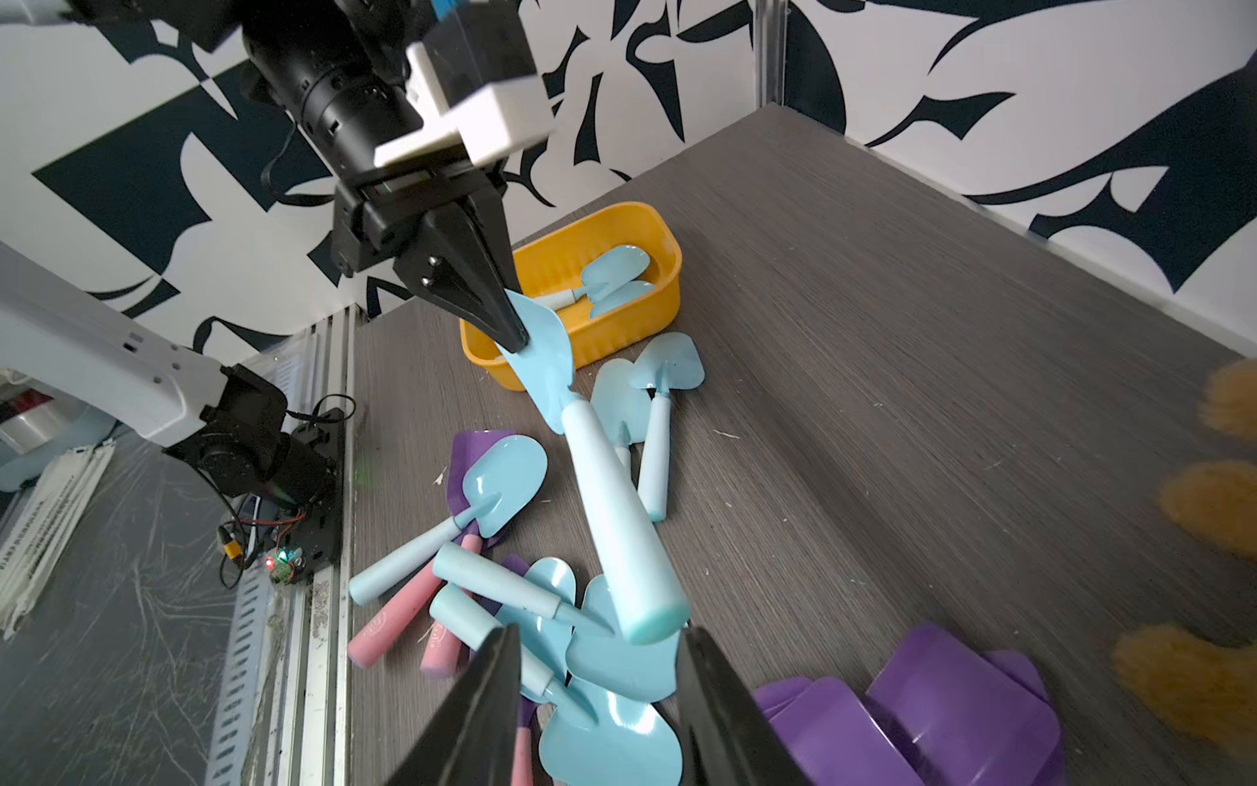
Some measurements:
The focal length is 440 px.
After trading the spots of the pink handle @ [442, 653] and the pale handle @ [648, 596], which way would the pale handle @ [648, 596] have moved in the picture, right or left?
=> Left
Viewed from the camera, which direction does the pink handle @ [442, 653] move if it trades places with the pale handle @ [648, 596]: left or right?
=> Right
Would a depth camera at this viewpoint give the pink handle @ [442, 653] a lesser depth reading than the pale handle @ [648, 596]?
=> No
